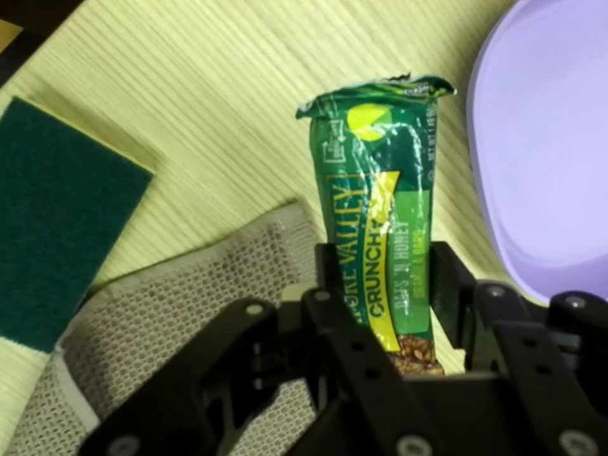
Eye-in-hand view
What distance separates the purple plate at (560, 152) from the camera? No need to be exact. Spell it out.
Twenty-seven centimetres
What's the straight distance from the green-wrapped granola bar at (377, 189) over to the purple plate at (560, 152)? No need to be exact. Spell it out.
Eighteen centimetres
Which one is more distant from the lens: pixel (396, 401) or pixel (402, 244)?
Pixel (402, 244)
Please determine whether pixel (10, 233) is closer to the camera than the green-wrapped granola bar at (377, 189). Yes or no?
No
How much extra depth does pixel (600, 282) have over pixel (67, 52)? No need to be exact. Spell it out.
Six centimetres
How far does the camera sit from pixel (59, 315)? No need to be exact. Spell it out.
Twenty-three centimetres
